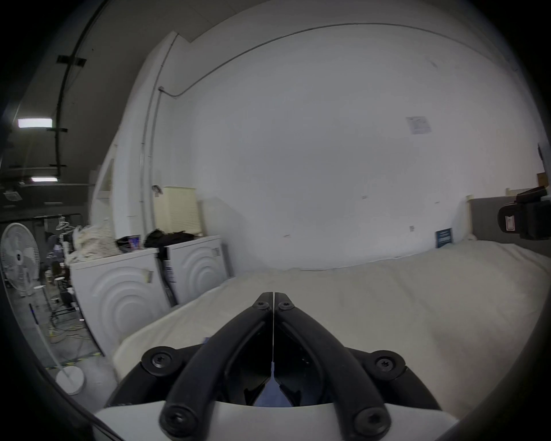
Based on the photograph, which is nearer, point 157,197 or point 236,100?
point 157,197

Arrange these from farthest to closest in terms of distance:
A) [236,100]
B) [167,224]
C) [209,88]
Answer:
[209,88]
[236,100]
[167,224]

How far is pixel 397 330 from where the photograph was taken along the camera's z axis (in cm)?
32.8

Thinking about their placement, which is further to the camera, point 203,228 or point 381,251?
point 203,228

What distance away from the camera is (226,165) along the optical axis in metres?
1.51

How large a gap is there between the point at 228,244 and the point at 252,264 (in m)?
0.32

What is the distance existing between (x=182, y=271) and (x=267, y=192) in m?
0.91

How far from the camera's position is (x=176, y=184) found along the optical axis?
184.2 centimetres

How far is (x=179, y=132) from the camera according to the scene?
71.00 inches

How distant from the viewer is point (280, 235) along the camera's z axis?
1.34m

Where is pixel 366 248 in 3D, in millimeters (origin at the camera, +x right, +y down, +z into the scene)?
(667, 201, 1081)

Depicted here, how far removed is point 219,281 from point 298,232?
796mm

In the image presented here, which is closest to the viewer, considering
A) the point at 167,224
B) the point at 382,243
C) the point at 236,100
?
the point at 382,243

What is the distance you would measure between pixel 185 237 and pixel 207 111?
1.55 meters

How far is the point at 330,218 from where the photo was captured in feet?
3.86

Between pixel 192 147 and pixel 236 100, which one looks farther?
pixel 192 147

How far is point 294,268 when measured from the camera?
1202 mm

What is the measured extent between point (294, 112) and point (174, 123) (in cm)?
186.3

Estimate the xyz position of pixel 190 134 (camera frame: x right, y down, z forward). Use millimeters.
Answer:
(-1088, -1111, 1713)

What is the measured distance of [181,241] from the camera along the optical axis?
3.443 feet

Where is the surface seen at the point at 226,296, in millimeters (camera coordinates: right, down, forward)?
(-278, 425, 841)

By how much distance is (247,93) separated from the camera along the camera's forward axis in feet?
4.50

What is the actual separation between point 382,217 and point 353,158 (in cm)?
48.7
